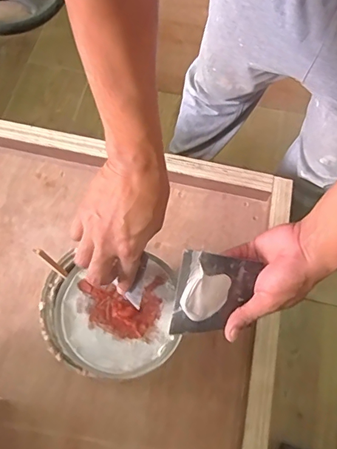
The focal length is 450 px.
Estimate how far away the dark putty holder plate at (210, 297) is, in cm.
49.1
